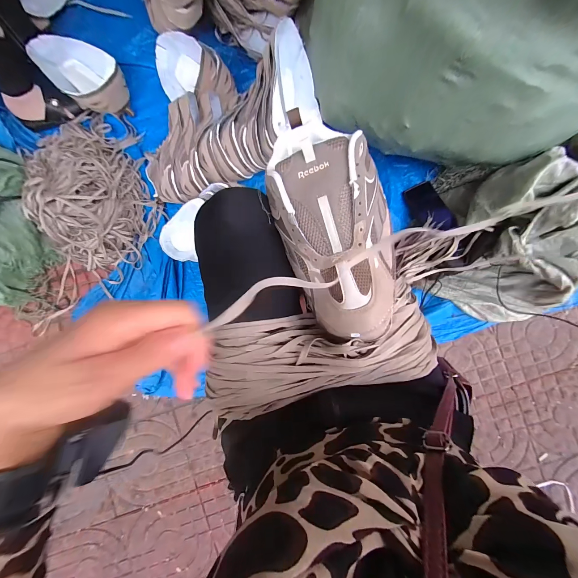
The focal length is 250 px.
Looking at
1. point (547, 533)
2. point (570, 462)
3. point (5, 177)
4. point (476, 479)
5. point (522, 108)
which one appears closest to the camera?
point (547, 533)

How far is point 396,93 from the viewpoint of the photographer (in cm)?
51.0

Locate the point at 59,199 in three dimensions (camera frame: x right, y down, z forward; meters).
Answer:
(-0.582, -0.227, 0.644)

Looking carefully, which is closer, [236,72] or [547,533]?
[547,533]

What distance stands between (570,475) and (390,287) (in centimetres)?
100.9

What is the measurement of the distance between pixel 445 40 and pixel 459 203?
38.7cm

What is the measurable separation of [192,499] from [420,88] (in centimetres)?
121.2

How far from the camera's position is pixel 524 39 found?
406mm

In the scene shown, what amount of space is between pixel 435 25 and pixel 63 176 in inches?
34.48

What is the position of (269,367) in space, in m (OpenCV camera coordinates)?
(-0.024, 0.095, 0.307)

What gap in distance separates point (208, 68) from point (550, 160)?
33.03 inches

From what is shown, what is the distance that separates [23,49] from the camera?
0.643 meters

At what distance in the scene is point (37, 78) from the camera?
69.5 cm

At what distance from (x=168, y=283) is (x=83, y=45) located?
72.0 cm

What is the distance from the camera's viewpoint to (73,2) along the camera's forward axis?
773 millimetres

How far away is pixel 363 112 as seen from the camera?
560 mm

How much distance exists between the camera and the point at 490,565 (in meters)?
0.130

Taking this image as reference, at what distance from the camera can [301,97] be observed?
0.626 meters

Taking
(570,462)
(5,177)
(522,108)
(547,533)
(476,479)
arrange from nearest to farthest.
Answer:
(547,533) → (476,479) → (522,108) → (5,177) → (570,462)

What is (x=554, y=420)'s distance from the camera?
75.0 centimetres

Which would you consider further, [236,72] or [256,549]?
[236,72]

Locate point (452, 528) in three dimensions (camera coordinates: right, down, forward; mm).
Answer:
(98, 143, 152)

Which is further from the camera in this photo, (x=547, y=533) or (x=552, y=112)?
(x=552, y=112)
